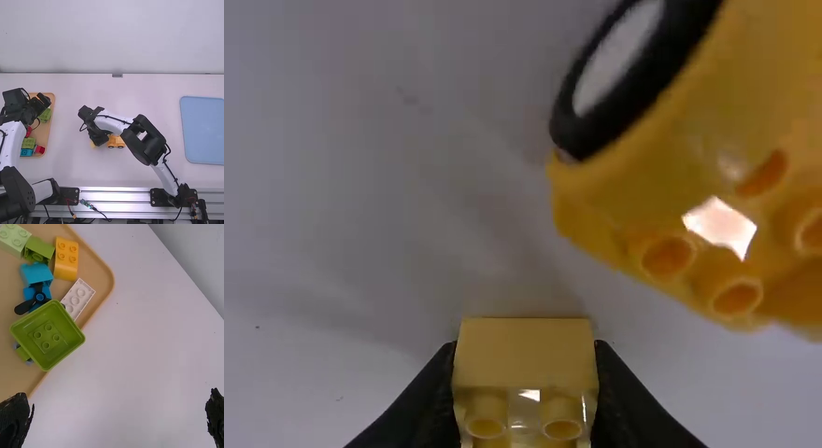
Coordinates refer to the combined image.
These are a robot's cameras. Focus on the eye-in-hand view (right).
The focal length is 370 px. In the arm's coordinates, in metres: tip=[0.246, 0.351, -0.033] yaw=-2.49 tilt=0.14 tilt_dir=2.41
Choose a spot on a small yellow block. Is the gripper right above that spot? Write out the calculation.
Small yellow block: pixel (523, 360)
Going straight down, the gripper lands at: (526, 362)
Gap right in the picture ~ -0.001 m
Gap up in the picture ~ 0.013 m
Picture right, in the arm's axes = (cos(yaw), sin(yaw)) = (cos(-2.49), sin(-2.49)) = (-0.795, -0.606)
Picture up, in the arm's axes = (-sin(yaw), cos(yaw)) = (0.606, -0.795)
Move = gap right * picture right + gap up * picture up = -0.001 * (-0.795, -0.606) + 0.013 * (0.606, -0.795) = (0.009, -0.010) m
Target = tip + move = (0.246, 0.351) + (0.009, -0.010) = (0.255, 0.341) m
Length of the move = sqrt(0.009**2 + (-0.010)**2) = 0.013 m
Lined up (within 0.02 m)? 0.013 < 0.02, so yes
